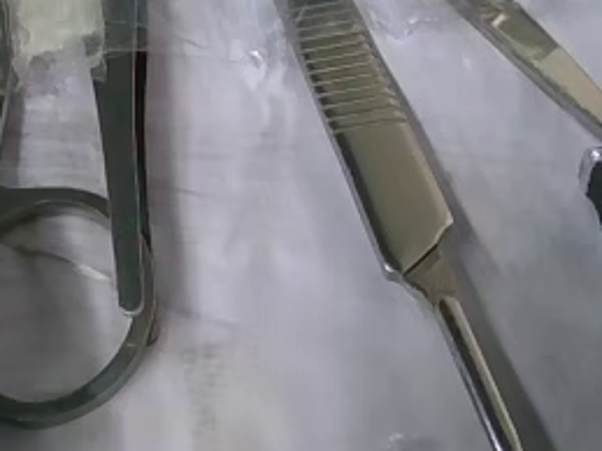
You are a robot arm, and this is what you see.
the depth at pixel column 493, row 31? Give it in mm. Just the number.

118

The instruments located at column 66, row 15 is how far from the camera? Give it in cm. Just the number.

11.5

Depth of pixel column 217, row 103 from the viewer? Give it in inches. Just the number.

4.3

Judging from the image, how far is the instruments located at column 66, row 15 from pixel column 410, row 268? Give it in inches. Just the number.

2.2

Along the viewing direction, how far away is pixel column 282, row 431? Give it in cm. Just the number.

9.0

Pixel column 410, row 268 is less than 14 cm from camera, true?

Yes

